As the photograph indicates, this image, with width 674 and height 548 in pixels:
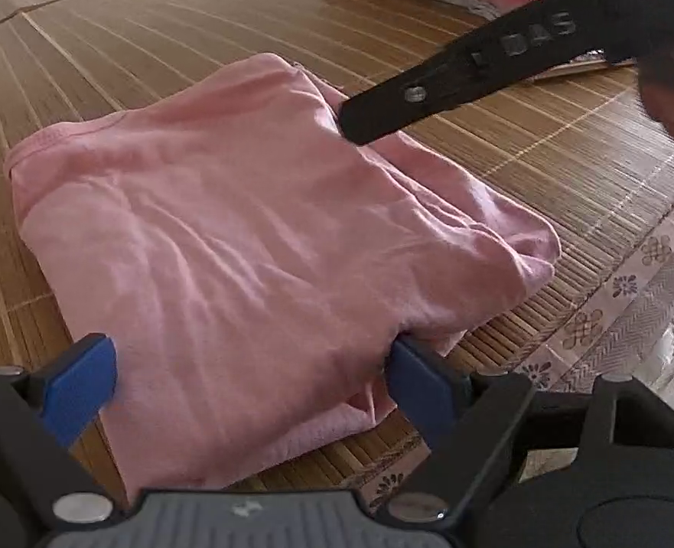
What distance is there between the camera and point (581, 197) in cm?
24.3

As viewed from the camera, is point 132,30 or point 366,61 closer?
point 366,61

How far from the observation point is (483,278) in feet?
0.503

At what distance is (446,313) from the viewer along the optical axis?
15.2 centimetres

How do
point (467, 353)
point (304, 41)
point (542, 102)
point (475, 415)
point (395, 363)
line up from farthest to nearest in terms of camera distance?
point (304, 41)
point (542, 102)
point (467, 353)
point (395, 363)
point (475, 415)

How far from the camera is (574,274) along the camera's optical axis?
0.683 feet

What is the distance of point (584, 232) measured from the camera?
22.5 cm

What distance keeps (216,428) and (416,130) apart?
204 mm

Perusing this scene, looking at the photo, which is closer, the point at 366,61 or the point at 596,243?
the point at 596,243

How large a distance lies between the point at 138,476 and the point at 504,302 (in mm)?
110

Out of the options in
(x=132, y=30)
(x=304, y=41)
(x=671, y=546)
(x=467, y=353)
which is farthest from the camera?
(x=132, y=30)

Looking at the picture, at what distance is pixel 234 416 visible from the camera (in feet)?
0.442

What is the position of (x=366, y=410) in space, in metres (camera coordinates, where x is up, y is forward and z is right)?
(-0.036, 0.148, 0.008)

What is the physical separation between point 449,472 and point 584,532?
0.020 metres

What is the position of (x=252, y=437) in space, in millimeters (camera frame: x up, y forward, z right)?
(-40, 136, -20)

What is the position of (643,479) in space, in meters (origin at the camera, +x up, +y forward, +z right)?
(-0.028, 0.065, 0.041)

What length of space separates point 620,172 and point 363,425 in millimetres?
191

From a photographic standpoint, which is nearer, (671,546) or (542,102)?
(671,546)

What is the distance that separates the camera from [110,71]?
1.281ft

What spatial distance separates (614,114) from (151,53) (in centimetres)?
34.0

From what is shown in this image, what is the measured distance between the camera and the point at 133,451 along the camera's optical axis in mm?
133

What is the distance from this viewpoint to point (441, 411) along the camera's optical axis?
108 mm

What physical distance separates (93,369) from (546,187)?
20.9 centimetres
